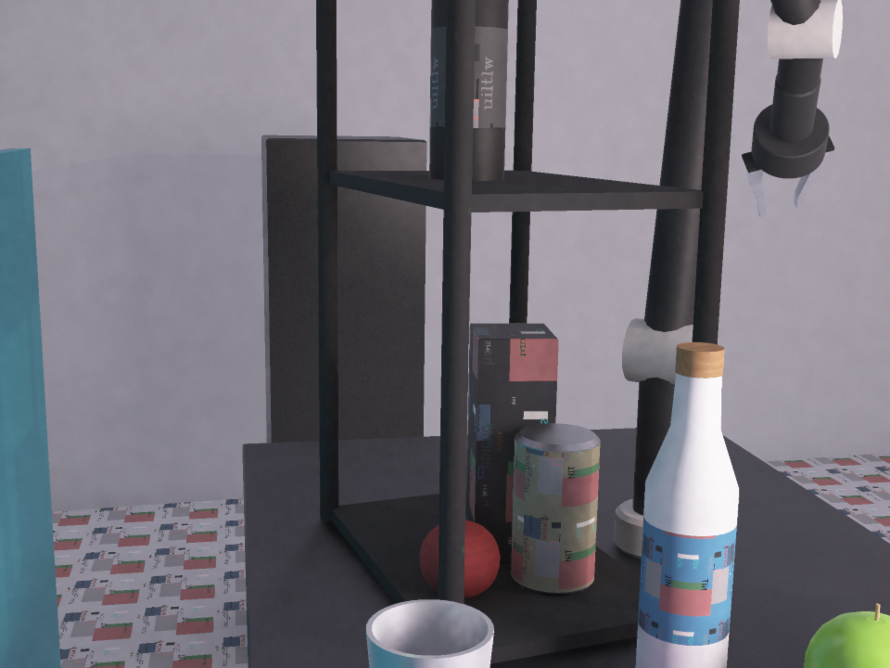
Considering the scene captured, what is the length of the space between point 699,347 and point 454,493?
184 mm

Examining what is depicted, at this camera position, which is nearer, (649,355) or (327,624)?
(327,624)

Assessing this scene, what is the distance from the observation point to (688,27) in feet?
2.99

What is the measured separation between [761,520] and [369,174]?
49.8 centimetres

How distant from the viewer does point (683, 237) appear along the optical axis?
2.973 feet

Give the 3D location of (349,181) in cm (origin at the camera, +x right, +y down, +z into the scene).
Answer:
(-7.9, -12.6, 89.4)

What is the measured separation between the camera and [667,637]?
0.70m

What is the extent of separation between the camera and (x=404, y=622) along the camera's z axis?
577 millimetres

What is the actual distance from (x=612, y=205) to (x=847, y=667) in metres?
0.32

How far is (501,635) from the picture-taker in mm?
767

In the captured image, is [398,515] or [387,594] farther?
[398,515]

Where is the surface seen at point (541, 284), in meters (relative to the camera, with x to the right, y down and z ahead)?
(0.297, -0.152, 3.303)

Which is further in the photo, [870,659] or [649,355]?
[649,355]

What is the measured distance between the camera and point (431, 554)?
2.653 ft

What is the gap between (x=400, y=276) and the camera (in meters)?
2.05

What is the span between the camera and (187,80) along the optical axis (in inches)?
115.52

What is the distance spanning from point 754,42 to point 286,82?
1444mm

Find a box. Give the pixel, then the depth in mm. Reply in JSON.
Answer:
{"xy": [502, 412], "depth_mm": 867}

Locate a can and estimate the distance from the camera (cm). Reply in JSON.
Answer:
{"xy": [554, 508], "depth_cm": 81.5}
